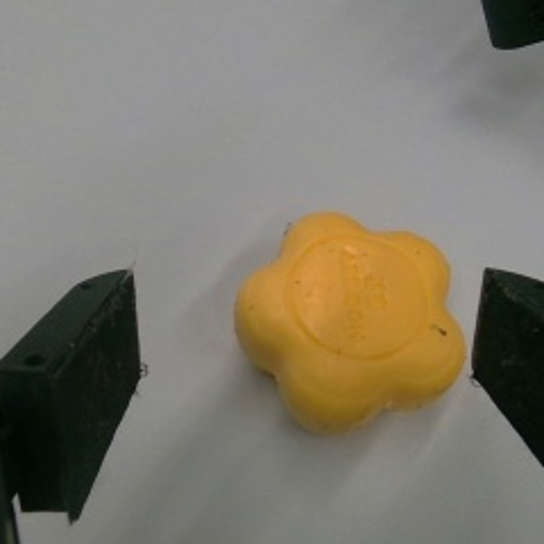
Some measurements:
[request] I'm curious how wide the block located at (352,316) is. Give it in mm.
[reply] I'd put it at 61 mm.
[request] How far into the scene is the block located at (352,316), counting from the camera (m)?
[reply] It's about 0.132 m away.
